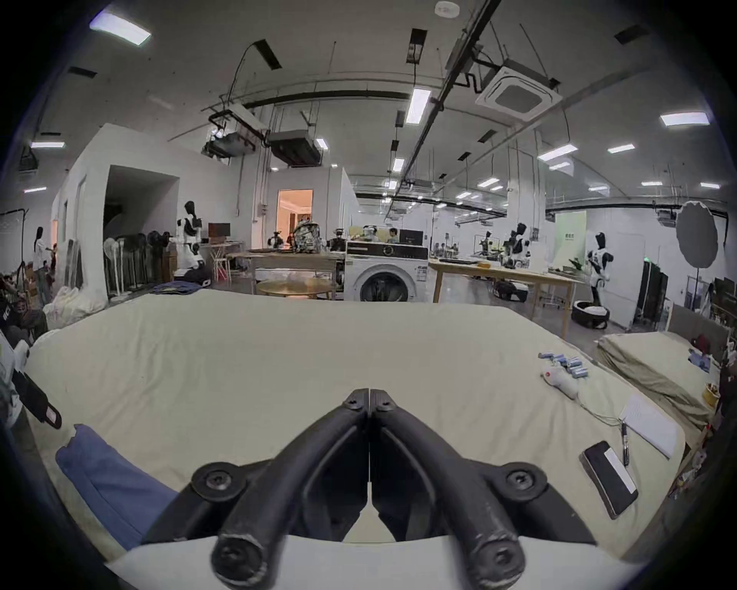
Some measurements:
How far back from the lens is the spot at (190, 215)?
2.74 meters
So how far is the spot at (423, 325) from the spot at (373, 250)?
0.83 meters
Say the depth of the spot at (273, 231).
6.12 meters
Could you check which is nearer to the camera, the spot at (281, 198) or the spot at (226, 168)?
the spot at (226, 168)
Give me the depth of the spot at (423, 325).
0.77 meters
